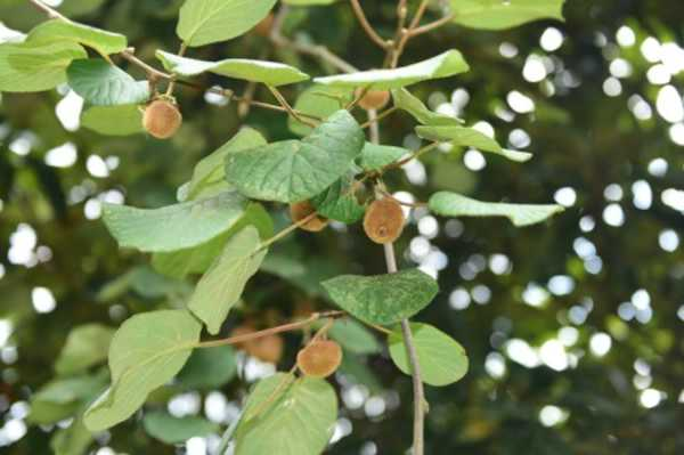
| lens-to-brown fuzzy fruit at (383, 220) distance | 1.52 m. |
| lens-to-pixel (510, 6) distance | 1.83 m. |
| lens-to-pale green leaf at (401, 73) distance | 1.41 m. |
| lens-to-pixel (258, 217) distance | 1.66 m. |
| lens-to-pixel (259, 189) distance | 1.45 m. |
| lens-to-pixel (195, 14) distance | 1.59 m. |
| distance the brown fuzzy fruit at (383, 220) to the pale green leaf at (401, 73) | 0.17 m. |
